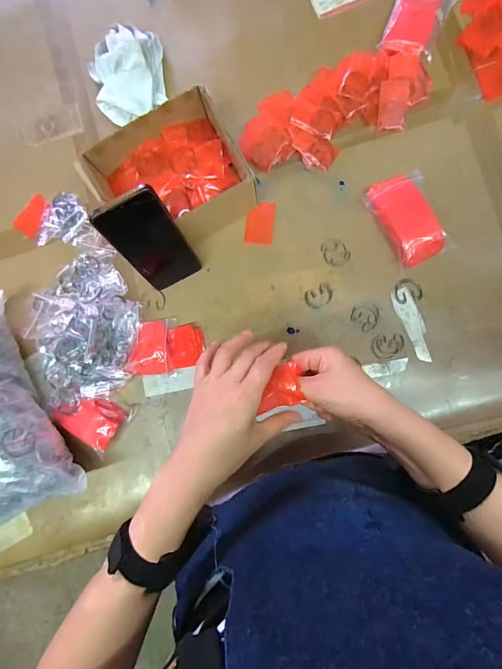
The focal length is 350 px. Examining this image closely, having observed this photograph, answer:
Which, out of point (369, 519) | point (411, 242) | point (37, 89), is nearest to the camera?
point (369, 519)

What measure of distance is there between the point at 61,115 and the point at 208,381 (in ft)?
1.682

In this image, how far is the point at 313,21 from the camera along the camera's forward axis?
53.1 cm

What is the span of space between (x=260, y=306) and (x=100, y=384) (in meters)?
0.255

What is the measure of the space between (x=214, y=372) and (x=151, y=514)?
5.35 inches

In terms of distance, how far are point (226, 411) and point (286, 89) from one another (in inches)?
18.88

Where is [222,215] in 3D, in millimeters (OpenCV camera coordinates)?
(-41, -173, 512)

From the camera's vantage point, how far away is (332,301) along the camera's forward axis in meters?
0.513

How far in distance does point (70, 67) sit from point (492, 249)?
700mm

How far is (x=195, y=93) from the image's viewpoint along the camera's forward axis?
45.2 centimetres

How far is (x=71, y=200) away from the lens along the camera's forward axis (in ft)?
1.774

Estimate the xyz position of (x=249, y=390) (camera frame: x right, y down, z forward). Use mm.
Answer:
(-2, 51, 325)

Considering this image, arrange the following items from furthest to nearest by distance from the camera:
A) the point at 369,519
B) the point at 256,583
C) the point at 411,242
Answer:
the point at 411,242
the point at 369,519
the point at 256,583

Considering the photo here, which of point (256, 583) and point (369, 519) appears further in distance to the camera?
point (369, 519)

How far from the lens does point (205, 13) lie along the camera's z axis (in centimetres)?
54.8

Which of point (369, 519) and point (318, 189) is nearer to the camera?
point (369, 519)

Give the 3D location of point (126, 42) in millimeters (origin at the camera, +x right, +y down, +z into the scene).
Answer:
(-171, -402, 484)

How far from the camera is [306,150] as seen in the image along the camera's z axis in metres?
0.511

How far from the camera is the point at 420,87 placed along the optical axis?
0.504 m

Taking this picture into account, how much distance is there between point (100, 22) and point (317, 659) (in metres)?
0.808

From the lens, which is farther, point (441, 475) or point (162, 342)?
point (162, 342)

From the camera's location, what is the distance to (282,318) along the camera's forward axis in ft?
1.697

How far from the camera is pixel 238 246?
0.522m
